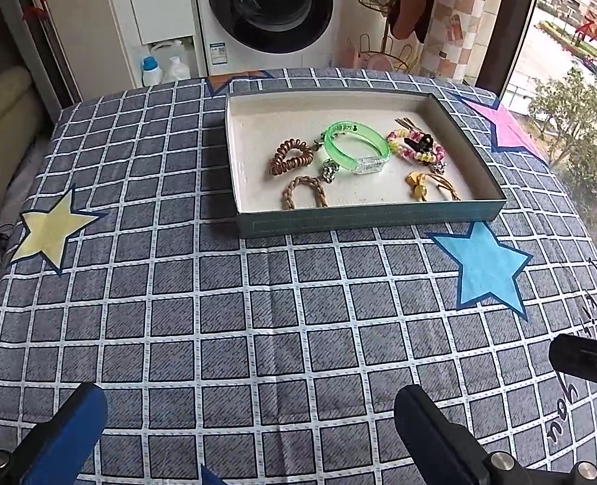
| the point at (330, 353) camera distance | 26.2 centimeters |
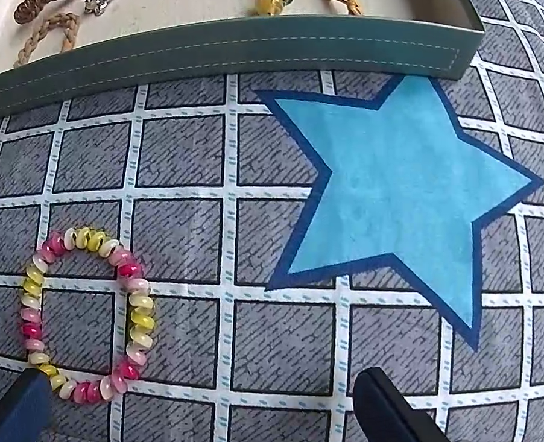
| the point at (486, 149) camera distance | 14.8 centimeters |
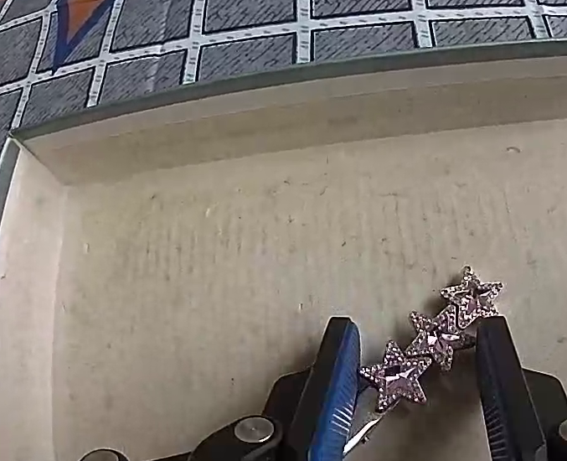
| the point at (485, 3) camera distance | 16.5 centimeters |
